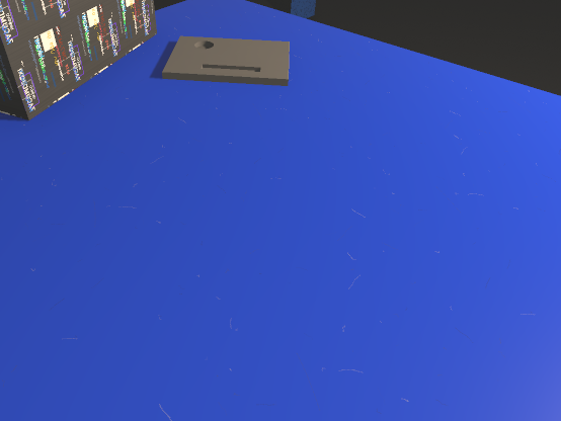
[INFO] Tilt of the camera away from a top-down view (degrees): 46
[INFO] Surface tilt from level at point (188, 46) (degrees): 0
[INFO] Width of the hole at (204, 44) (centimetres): 2.2
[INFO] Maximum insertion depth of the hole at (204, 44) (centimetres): 0.6
